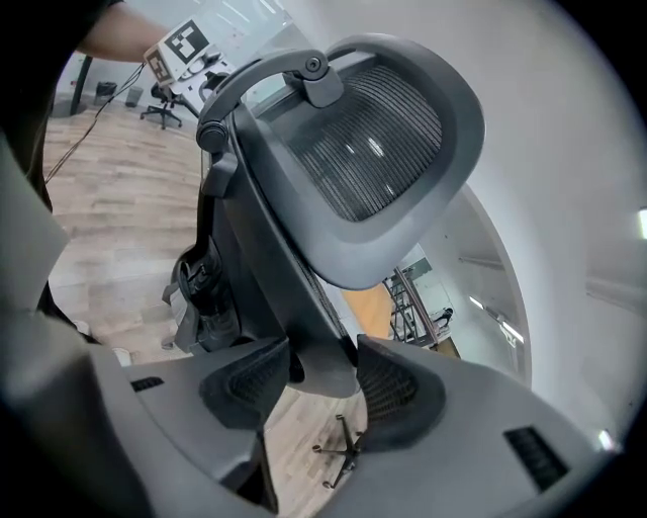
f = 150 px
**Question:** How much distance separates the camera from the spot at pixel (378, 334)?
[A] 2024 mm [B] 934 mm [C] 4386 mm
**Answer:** B

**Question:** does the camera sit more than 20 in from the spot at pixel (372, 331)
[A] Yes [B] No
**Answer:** A

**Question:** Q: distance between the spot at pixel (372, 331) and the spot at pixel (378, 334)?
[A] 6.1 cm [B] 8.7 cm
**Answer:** B

